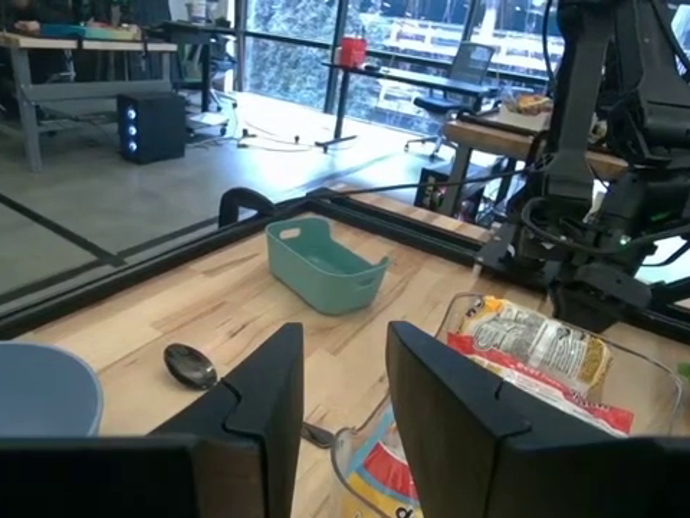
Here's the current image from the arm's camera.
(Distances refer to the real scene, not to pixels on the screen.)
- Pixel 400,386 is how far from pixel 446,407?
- 0.02 m.
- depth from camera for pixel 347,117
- 5.21 m.
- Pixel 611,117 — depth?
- 0.50 m.
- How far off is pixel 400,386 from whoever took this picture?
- 0.10 m.
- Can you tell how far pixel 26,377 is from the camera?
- 0.31 m.
